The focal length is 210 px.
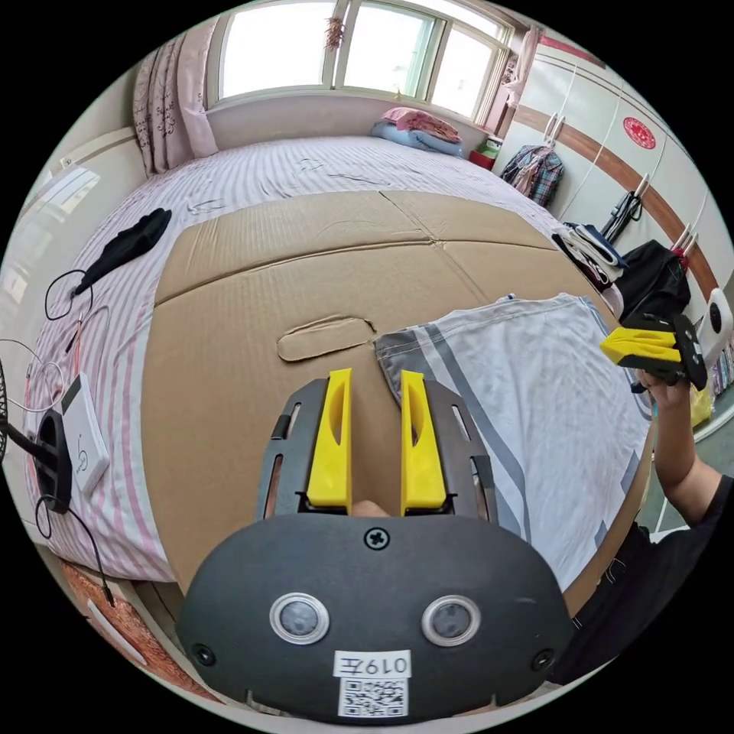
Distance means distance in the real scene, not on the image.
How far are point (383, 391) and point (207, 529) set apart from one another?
0.27 metres

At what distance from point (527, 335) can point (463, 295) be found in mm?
145

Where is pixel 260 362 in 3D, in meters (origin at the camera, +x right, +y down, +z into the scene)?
(-0.141, -0.012, 0.253)

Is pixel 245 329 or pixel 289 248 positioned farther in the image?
pixel 289 248

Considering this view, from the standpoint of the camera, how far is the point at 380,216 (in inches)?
17.48

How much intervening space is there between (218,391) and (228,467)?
94 mm

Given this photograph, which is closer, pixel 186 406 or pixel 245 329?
pixel 186 406

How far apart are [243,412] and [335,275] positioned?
0.25 meters

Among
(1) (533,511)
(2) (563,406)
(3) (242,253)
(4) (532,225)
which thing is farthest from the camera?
(4) (532,225)

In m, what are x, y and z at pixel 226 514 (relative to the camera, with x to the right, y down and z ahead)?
(-0.156, 0.155, 0.170)

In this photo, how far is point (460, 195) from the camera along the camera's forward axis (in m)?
0.73

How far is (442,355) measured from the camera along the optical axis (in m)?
0.29

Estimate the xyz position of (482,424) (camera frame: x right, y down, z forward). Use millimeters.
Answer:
(142, 67, 248)

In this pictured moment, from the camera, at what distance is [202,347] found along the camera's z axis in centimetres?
25.0

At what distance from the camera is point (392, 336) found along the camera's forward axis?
0.28m

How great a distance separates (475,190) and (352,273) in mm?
1136

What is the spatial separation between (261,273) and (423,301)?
28.1 cm

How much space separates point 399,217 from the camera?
1.493ft

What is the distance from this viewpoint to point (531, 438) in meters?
0.25

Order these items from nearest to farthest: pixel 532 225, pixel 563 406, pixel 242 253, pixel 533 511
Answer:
pixel 533 511 → pixel 563 406 → pixel 242 253 → pixel 532 225

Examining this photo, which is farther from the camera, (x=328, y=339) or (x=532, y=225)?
(x=532, y=225)

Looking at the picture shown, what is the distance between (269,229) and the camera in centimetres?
37.8

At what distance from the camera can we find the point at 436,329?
304 millimetres
